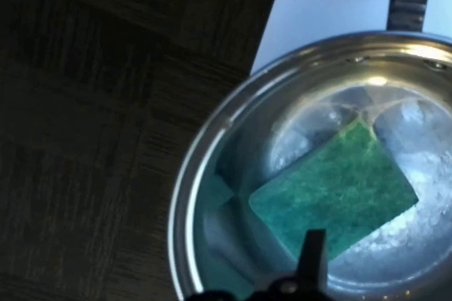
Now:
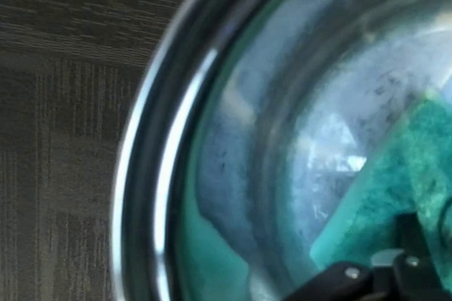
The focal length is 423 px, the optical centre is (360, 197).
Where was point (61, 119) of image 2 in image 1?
[21, 48]
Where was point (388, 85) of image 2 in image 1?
[341, 115]
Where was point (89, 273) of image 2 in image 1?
[31, 204]
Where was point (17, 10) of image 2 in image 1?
out of view
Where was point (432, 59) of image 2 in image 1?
[373, 103]
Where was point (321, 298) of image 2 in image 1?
on the gripper
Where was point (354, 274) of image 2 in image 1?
on the gripper
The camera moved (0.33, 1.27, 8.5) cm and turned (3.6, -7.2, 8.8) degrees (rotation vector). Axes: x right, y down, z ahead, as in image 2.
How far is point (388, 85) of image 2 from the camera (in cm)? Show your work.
Match in image 1: (341, 115)
Lens distortion: small
Corrected for the turn = (341, 115) rotated by (-3.6, 7.2, -8.8) degrees = (384, 142)
Parallax in y = 142 - 85 = 57 px
Pixels from centre = 142 - 197 = -55 px
Depth = (focal length · move down - pixels from centre · move ahead) / parallax = (423 · 1.27 - (-55) · 8.5) / 57 = (537.21 - (-467.5)) / 57 = 1004.71 / 57 = 17.6 cm
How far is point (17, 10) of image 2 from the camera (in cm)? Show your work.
Match in image 1: out of view, so can't triangulate
Depth by eye ≈ 76.1 cm
